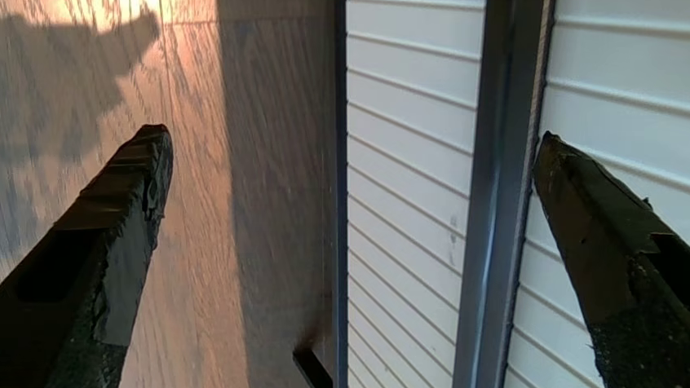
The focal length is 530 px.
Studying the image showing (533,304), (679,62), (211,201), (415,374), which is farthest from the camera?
(211,201)

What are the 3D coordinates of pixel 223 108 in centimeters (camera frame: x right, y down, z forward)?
(-10.0, -7.0, 41.7)

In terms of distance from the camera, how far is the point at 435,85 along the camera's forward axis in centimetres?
24.5

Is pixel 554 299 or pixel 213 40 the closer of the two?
pixel 554 299

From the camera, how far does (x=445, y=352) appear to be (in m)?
0.282

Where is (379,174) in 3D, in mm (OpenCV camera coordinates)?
(19, -12, 309)

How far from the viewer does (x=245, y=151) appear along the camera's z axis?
0.440 metres

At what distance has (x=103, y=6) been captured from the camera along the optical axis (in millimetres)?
348

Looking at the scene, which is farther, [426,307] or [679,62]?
[426,307]

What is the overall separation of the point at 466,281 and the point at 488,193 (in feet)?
0.145

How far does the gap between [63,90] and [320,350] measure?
0.354 meters

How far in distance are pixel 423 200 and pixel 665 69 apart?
13.4 cm

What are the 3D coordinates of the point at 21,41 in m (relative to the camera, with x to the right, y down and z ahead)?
(-0.218, -0.103, 0.331)

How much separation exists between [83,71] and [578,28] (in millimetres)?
322

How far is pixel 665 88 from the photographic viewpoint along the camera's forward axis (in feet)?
0.512

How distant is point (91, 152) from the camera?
37.9cm

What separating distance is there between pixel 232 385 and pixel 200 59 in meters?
0.320

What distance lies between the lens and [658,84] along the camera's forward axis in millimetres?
158

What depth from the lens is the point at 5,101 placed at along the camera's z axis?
339 millimetres

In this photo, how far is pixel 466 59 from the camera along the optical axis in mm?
221

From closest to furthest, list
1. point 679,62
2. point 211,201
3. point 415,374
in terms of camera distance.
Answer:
point 679,62, point 415,374, point 211,201

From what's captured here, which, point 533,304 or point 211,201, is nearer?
point 533,304

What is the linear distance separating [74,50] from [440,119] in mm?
263
